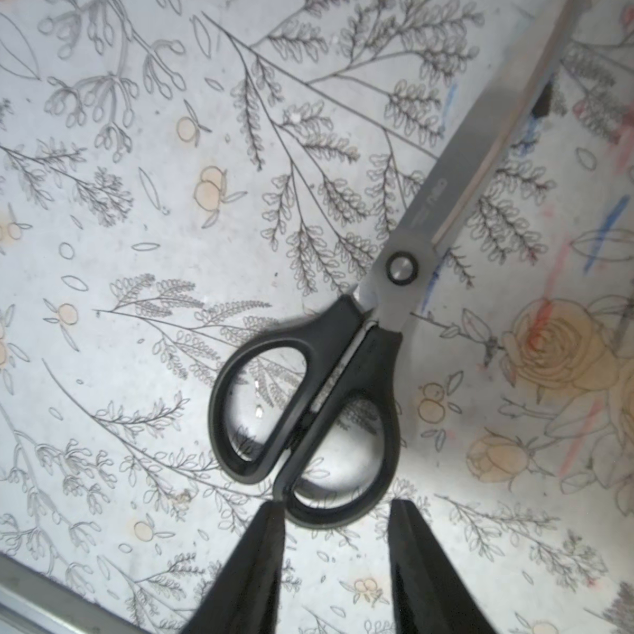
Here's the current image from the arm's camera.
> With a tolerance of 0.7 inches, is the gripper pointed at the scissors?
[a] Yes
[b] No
b
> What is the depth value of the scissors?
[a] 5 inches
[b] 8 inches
a
